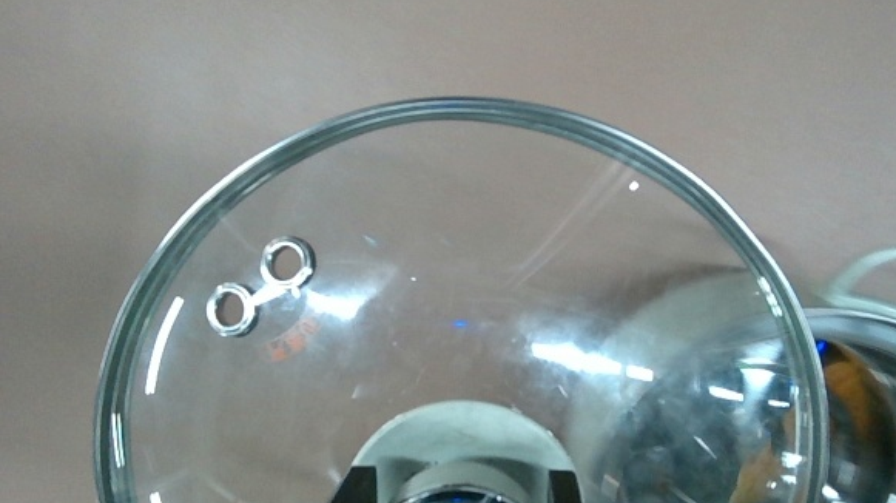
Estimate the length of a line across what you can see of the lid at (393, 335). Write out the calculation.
Real size ~ 22.0 cm
Edges: (115, 325), (815, 352)
Size in pixels = sqrt((815 - 115)**2 + (352 - 325)**2) = 701 px
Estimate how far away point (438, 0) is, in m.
0.413
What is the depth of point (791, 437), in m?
0.204
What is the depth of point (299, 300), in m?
0.211
